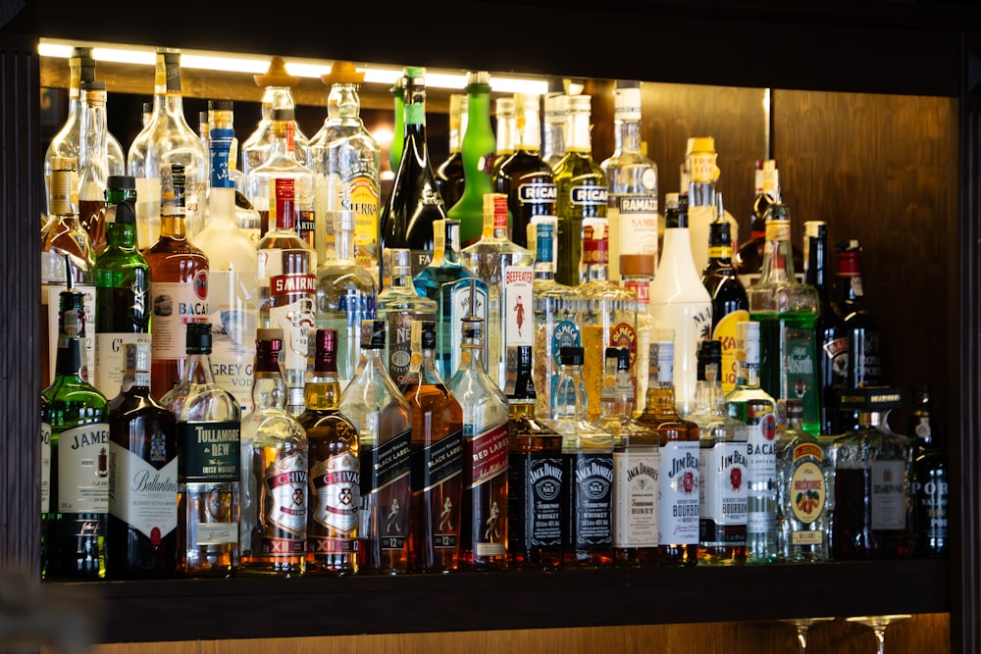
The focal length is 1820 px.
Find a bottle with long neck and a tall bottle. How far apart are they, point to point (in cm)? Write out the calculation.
Bottle with long neck: at (331, 467), depth ≈ 206.7 cm
Tall bottle: at (230, 272), depth ≈ 219.6 cm
Offset across the image ≈ 26.2 cm
Depth offset = 219.6 - 206.7 = 12.9 cm
Total distance = sqrt(offset across the image^2 + depth offset^2) = sqrt(26.2^2 + 12.9^2) = 29.2 cm
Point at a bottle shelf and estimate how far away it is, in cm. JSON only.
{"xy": [511, 601], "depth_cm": 212.4}
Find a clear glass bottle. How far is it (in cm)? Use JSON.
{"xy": [207, 464], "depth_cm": 202.5}
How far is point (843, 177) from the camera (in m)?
2.678
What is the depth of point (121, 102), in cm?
252.3
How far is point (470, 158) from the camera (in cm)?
245.7
